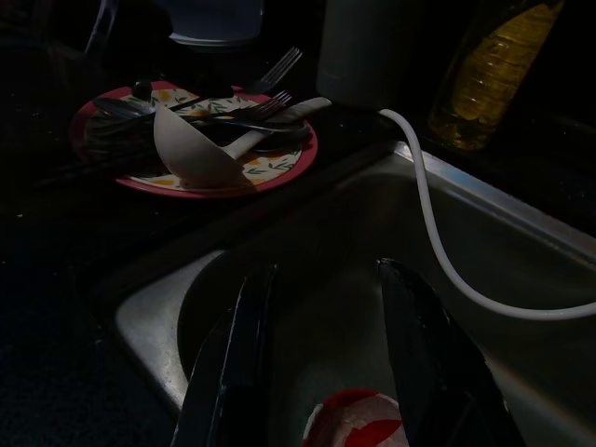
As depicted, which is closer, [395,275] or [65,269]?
[395,275]

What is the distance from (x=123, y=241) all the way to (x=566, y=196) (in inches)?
17.00

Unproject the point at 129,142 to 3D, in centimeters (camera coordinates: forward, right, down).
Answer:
(30.4, -13.6, -5.7)

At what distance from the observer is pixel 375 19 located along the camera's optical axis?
0.410 metres

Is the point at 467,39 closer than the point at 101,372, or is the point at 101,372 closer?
the point at 101,372

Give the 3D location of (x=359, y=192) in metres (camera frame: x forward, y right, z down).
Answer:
(0.431, 0.071, -0.024)

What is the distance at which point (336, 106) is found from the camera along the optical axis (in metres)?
0.472

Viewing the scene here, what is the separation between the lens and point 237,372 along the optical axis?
0.068 meters

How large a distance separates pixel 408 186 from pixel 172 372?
1.065 ft

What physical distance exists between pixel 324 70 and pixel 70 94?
28.7 centimetres

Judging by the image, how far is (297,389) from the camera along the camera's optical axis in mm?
415

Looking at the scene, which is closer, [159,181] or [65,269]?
[65,269]

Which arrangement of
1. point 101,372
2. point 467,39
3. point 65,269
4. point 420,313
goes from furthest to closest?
point 467,39 → point 65,269 → point 101,372 → point 420,313

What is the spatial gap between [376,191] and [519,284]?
0.187 metres

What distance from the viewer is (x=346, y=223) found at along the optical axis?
442 mm

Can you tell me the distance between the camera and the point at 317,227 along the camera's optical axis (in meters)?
0.404

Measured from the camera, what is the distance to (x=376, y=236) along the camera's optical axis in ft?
1.524

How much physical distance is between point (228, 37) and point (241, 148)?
0.325m

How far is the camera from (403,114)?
48.6cm

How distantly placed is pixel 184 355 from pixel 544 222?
1.221ft

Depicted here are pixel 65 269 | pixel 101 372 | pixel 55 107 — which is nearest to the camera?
pixel 101 372

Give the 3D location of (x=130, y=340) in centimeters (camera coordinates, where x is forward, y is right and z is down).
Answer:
(22.7, -10.1, 7.7)

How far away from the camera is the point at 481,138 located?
0.441m
